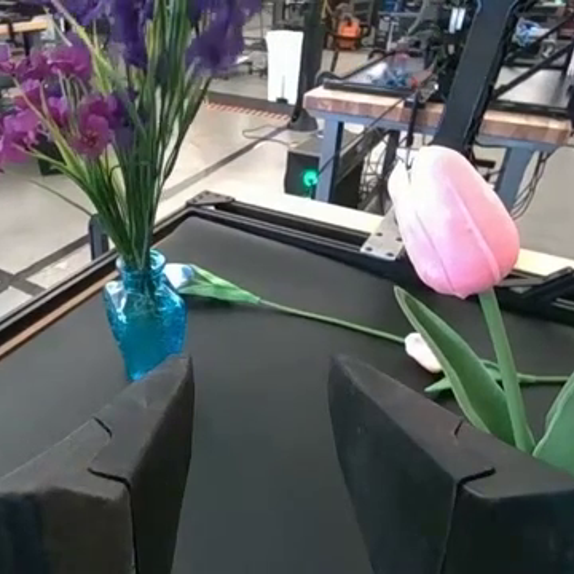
[request] Were the blue vase moved across to the gripper's other side, would it appear left of the gripper in the image?
[reply] no
[request] Which side of centre would the blue vase appear on in a copy of this photo wrongly mirrored left-to-right twice, left or right?
[reply] left
